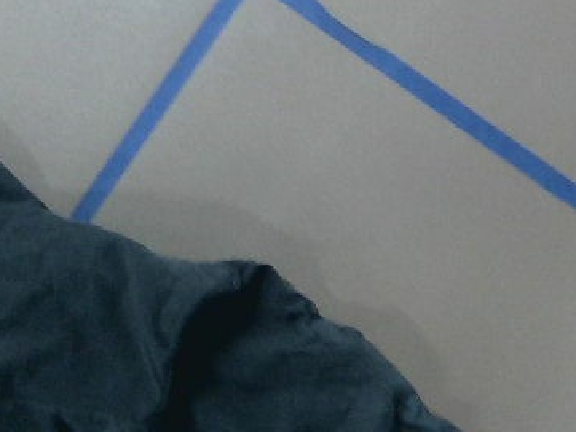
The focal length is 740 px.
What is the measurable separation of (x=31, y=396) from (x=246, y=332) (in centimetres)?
9.9

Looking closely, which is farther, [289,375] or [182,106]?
[182,106]

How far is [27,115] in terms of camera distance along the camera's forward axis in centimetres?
36.0

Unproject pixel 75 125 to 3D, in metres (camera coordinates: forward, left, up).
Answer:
(0.356, 0.102, 0.044)

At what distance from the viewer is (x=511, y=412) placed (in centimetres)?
32.4

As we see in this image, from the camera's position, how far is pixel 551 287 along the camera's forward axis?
322mm

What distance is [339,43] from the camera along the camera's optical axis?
0.339 m

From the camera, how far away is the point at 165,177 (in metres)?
0.349

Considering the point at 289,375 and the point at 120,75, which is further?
the point at 120,75

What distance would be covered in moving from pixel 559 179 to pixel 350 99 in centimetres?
9.9

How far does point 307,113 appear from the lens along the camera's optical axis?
13.39 inches

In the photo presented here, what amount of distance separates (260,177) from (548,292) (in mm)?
138

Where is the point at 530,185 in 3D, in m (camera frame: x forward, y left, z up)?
(0.324, -0.107, 0.013)

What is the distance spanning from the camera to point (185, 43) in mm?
349

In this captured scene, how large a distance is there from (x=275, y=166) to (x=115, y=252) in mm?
82

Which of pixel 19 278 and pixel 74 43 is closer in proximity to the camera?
pixel 19 278

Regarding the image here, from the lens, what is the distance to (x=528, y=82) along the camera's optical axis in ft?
1.069

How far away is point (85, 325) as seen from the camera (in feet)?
1.060

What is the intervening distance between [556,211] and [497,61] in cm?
7.2

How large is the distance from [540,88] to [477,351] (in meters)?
0.120

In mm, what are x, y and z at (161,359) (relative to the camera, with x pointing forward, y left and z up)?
(316, 54, -61)
